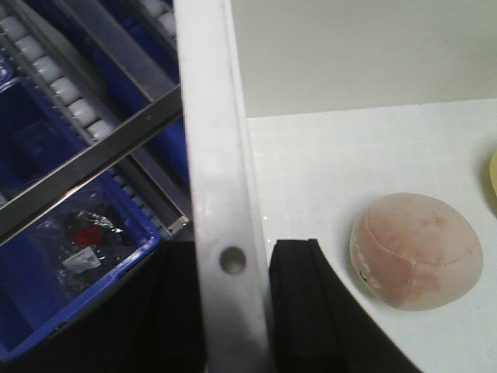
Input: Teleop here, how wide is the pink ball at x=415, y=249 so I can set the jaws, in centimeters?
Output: 8.0
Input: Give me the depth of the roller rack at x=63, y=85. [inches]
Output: 19.1
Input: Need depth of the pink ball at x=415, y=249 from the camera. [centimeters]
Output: 24.4
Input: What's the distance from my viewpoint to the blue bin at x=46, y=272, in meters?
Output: 0.854
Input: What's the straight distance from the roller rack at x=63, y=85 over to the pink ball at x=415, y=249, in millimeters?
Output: 439
